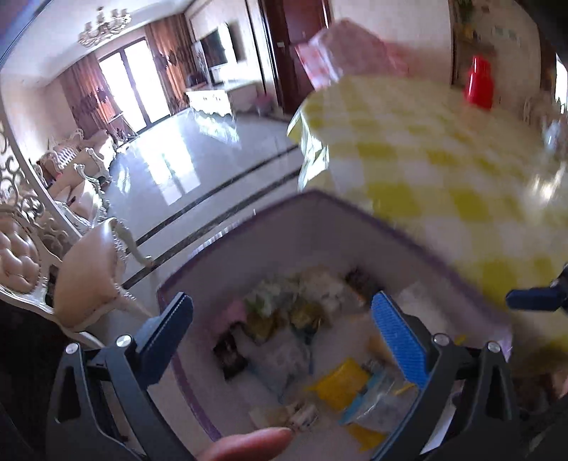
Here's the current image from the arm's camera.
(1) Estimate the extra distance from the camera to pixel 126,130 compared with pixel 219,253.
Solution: by 317.3cm
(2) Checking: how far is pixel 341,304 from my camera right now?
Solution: I'd estimate 26.7cm.
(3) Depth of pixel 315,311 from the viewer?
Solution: Maybe 26.6cm.
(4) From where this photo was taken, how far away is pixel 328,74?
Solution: Depth: 102.1cm.
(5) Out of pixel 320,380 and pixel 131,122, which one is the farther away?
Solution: The farther one is pixel 131,122.
